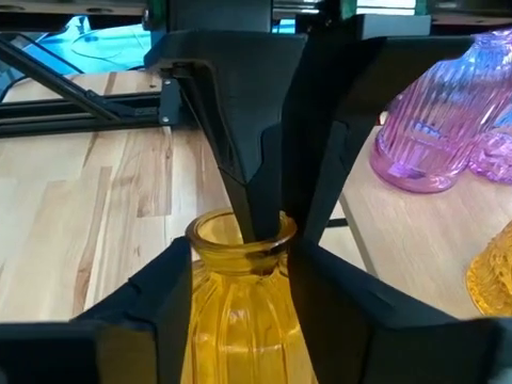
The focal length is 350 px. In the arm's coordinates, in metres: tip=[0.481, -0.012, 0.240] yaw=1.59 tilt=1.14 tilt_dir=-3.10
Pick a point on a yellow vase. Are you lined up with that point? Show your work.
Yellow vase: at (246, 350)
Where the gripper would land if lowered straight down: (246, 252)
Error right in the image ≈ -0.002 m
Error up in the image ≈ -0.028 m
Image right, in the arm's axes = (cos(yaw), sin(yaw)) = (cos(1.59), sin(1.59)) = (-0.019, 1.000)
Image up, in the arm's axes = (-sin(yaw), cos(yaw)) = (-1.000, -0.019)
Move = error right × image right + error up × image up = -0.002 × (-0.019, 1.000) + (-0.028) × (-1.000, -0.019) = (0.028, -0.001) m
New position = tip + move = (0.481, -0.012) + (0.028, -0.001) = (0.509, -0.013) m
Distance to move = √(0.028² + (-0.001)²) = 0.028 m
Lined up (within 0.02 m)? 0.028 ≥ 0.02, so no
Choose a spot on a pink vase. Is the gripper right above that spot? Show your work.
Pink vase: at (446, 107)
Where the gripper would land if lowered straight down: (246, 252)
Error right in the image ≈ 0.129 m
Error up in the image ≈ 0.119 m
Image right, in the arm's axes = (cos(yaw), sin(yaw)) = (cos(1.59), sin(1.59)) = (-0.019, 1.000)
Image up, in the arm's axes = (-sin(yaw), cos(yaw)) = (-1.000, -0.019)
Move = error right × image right + error up × image up = 0.129 × (-0.019, 1.000) + 0.119 × (-1.000, -0.019) = (-0.121, 0.127) m
New position = tip + move = (0.481, -0.012) + (-0.121, 0.127) = (0.360, 0.115) m
Distance to move = √((-0.121)² + 0.127²) = 0.175 m
Lined up (within 0.02 m)? 0.175 ≥ 0.02, so no
